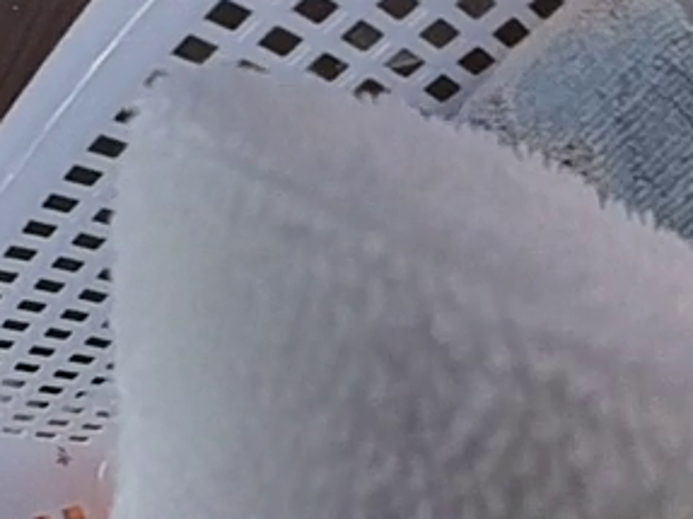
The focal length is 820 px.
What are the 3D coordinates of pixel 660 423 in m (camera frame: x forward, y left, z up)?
(0.049, -0.020, -0.010)

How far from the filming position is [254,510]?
0.062 m

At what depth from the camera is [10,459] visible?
27.5 cm

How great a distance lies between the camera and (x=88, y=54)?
0.526 ft

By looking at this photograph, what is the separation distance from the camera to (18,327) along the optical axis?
218mm

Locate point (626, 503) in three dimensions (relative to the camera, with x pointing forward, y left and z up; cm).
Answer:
(5.0, -1.8, -1.6)

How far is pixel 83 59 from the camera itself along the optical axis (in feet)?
0.530

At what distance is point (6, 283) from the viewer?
0.202m

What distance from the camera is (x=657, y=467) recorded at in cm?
4.9

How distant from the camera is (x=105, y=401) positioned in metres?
0.270

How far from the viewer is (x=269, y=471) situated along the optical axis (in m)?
0.061
